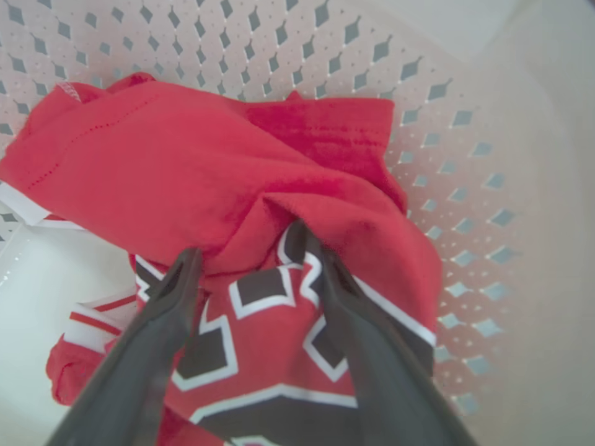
Of the surface at (131, 65) and the surface at (43, 36), which lies nearer to the camera? Reply in plain English.
=> It's the surface at (43, 36).
Of the surface at (209, 43) and the surface at (50, 269), which one is farther from the camera? Reply in plain English.
=> The surface at (50, 269) is the more distant one.
How far back from the lens is the surface at (46, 57)? Reply in plain English.
=> Around 0.120 metres.
